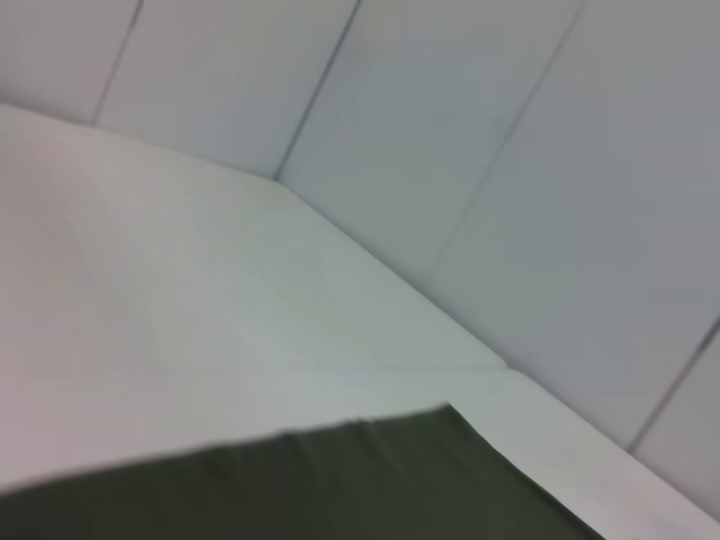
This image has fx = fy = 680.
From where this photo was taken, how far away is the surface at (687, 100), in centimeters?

90.2 cm.

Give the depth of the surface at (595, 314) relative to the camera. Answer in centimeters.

93.3 cm.

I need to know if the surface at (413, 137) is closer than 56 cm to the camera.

No.

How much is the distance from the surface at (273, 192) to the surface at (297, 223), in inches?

5.4 in.

